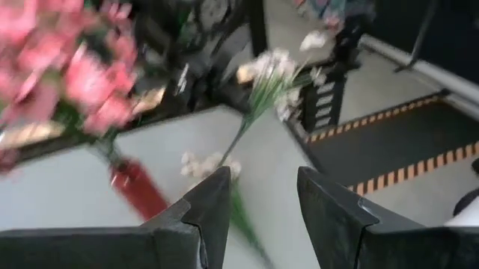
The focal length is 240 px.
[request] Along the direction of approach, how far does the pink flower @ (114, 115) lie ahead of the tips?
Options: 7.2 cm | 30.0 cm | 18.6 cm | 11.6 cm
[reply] 7.2 cm
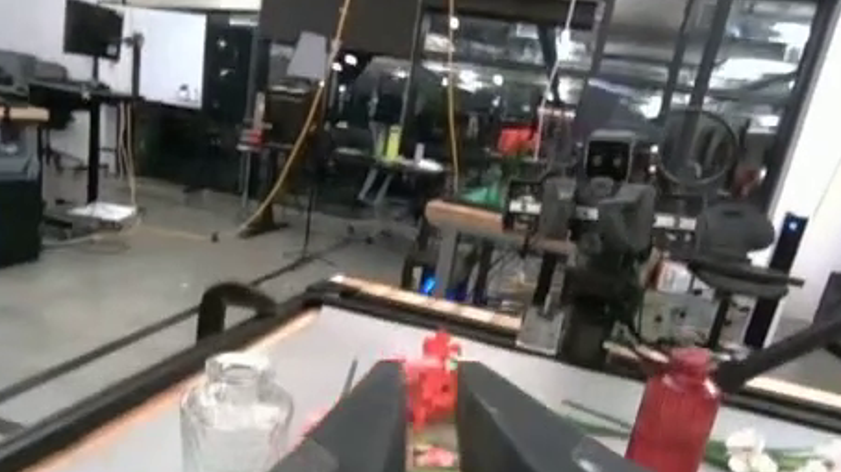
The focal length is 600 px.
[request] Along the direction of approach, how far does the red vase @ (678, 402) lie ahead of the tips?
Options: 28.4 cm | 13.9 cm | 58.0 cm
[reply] 28.4 cm
